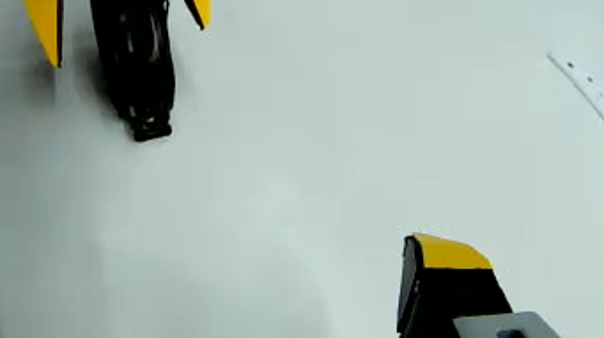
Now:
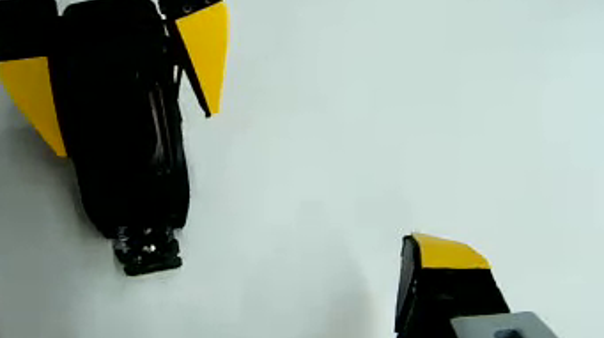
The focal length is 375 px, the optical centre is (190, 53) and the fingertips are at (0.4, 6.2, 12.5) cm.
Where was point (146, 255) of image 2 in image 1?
[147, 123]
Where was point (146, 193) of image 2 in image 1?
[145, 80]
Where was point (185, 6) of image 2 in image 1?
out of view
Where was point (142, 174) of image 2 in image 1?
[143, 67]
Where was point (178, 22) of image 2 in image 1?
out of view
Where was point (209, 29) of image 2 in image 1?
out of view
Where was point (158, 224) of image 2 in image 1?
[155, 103]
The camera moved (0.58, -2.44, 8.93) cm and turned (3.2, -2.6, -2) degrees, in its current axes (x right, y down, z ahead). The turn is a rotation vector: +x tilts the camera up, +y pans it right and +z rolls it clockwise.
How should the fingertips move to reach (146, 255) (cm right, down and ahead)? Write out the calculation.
Same point in image 1: (147, 123)
Lens distortion: too large to triangulate
Estimated depth ~ 13.7 cm
Right of the camera ~ -1.8 cm
Down from the camera ~ 8.3 cm
Offset = (right, down, depth) - fingertips = (-1.8, 8.3, 13.7) - (0.4, 6.2, 12.5) = (-2.2, 2.1, 1.2) cm
Would the fingertips close on that exact spot? no
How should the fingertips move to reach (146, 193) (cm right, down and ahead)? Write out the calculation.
Same point in image 1: (145, 80)
Lens distortion: small
With the camera's turn undone = (145, 80) rotated by (-3.2, 2.6, 2) degrees = (161, 100)
Shift in y = 100 - 193 = -93 px
Pixels from centre = 100 - 53 = 47 px
Depth = (focal length * move down - pixels from centre * move ahead) / shift = (375 * (-2.44) - 47 * 8.93) / (-93) = (-915 - 419.71) / (-93) = -1334.71 / (-93) = 14.4 cm
Right of the camera ~ -1.8 cm
Down from the camera ~ 5.7 cm
Offset = (right, down, depth) - fingertips = (-1.8, 5.7, 14.4) - (0.4, 6.2, 12.5) = (-2.2, -0.5, 1.9) cm
Would the fingertips close on that exact spot? no
